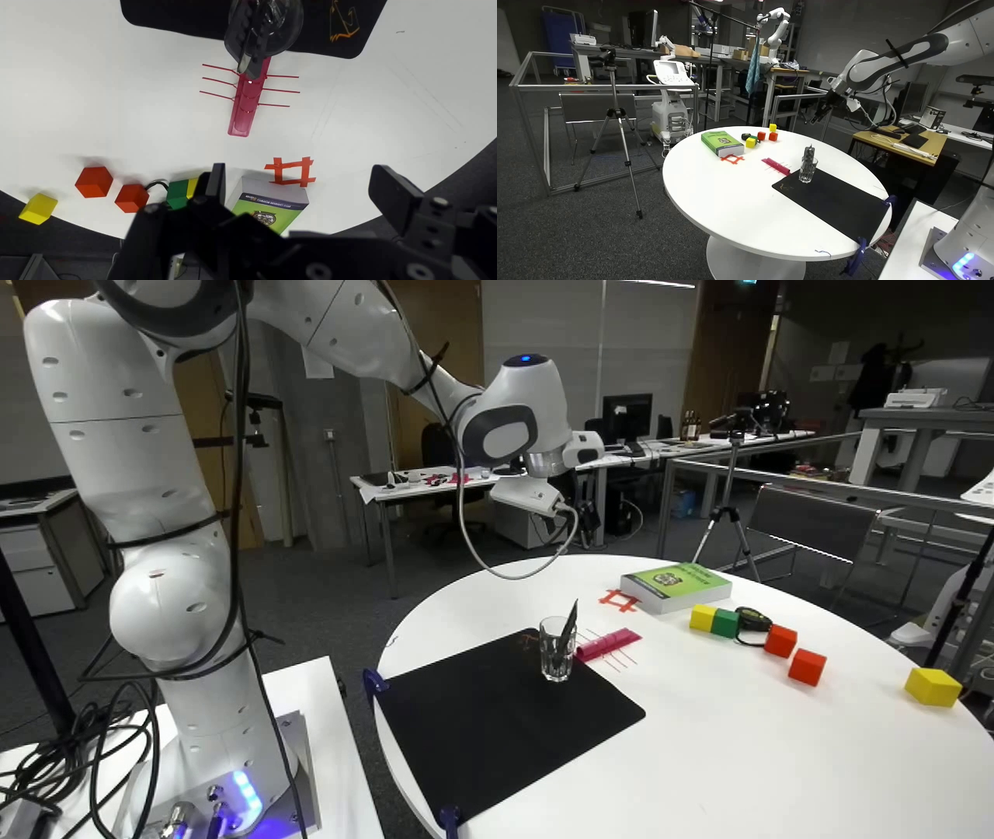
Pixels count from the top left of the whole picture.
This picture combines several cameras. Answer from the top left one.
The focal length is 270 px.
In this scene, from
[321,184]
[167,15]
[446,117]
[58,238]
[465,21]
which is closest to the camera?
[167,15]

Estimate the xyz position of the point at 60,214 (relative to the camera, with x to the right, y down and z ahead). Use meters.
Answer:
(-0.498, 0.203, 0.719)

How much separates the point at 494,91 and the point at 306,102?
0.352 m

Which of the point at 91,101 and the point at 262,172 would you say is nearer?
the point at 91,101

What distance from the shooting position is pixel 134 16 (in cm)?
38.3

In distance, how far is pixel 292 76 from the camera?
461 mm

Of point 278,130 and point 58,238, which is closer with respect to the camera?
point 278,130

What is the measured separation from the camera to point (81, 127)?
1.706ft

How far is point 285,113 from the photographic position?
517 mm

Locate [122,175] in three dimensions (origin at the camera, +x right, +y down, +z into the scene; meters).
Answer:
(-0.285, 0.085, 0.621)

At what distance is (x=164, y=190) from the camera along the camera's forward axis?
2.177ft

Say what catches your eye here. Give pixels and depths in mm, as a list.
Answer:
- pink holder (247, 112): 477 mm
- green book (279, 216): 679 mm
- red tape square (291, 171): 637 mm

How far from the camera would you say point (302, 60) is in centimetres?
44.2

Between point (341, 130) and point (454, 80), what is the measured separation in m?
0.212

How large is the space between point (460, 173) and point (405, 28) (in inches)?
76.73

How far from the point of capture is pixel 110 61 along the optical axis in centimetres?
42.9

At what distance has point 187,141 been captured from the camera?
55.6cm

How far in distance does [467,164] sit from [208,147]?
1998mm
